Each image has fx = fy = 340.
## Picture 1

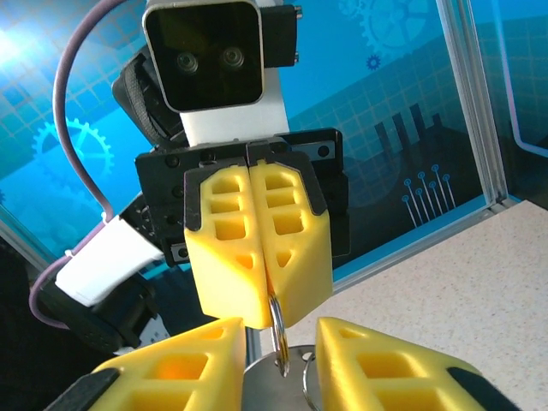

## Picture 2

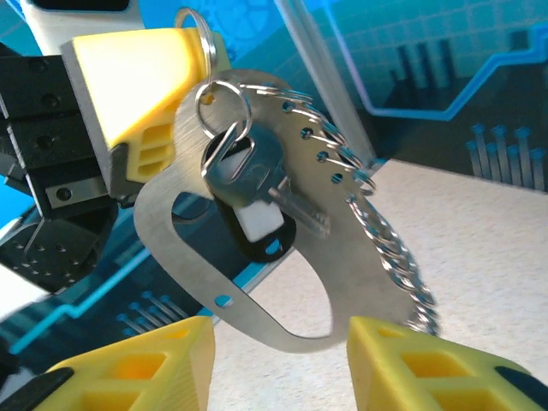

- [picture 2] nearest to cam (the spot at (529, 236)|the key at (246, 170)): the key at (246, 170)
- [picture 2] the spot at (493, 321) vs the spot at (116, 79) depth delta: 14.9 in
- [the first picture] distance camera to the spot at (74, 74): 24.7 in
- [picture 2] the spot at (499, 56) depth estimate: 19.1 in
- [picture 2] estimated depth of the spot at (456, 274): 21.9 in
